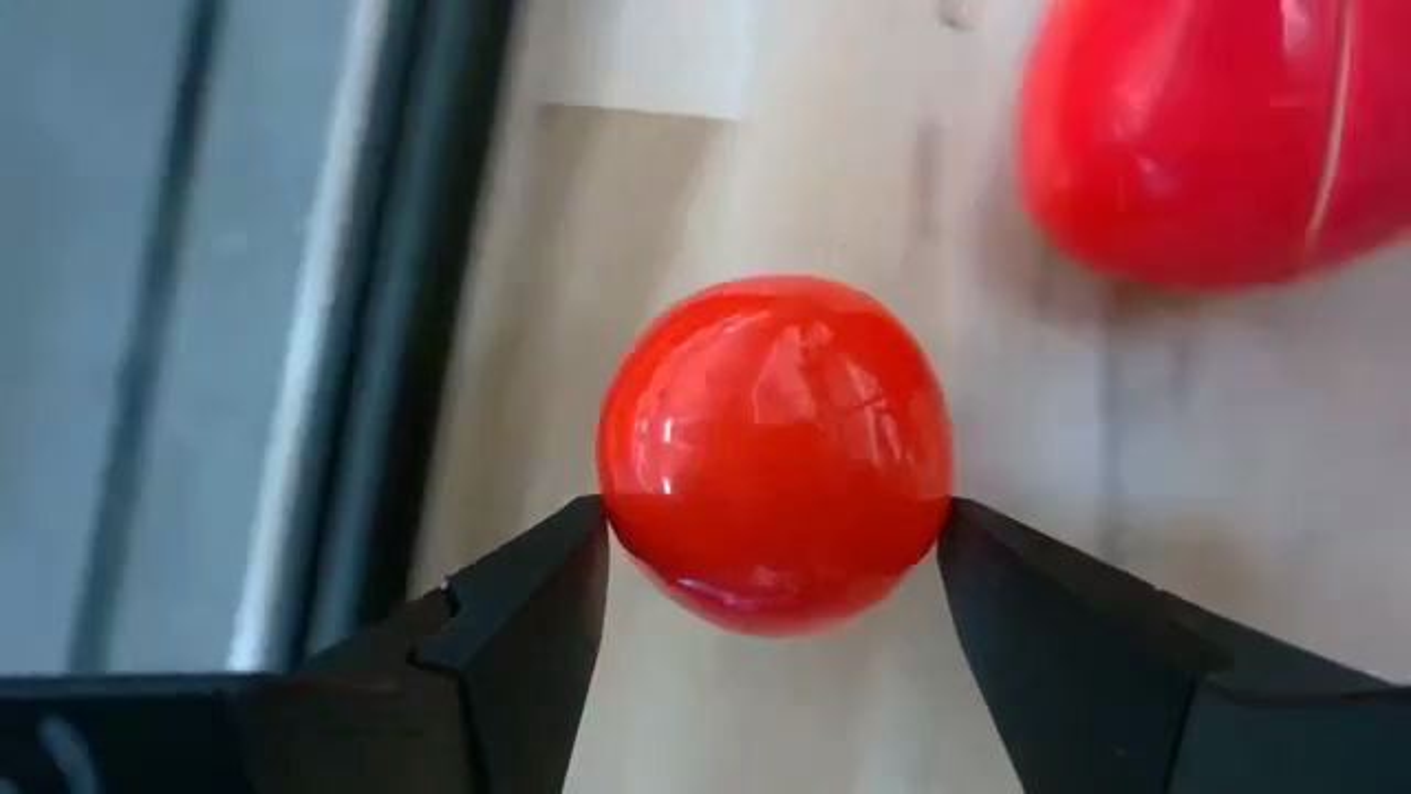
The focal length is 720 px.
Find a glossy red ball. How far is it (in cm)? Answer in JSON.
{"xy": [770, 442], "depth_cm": 9.4}
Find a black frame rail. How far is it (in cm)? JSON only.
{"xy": [408, 263], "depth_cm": 14.5}
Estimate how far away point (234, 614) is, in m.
0.157
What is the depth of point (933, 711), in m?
0.129
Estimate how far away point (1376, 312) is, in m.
0.118
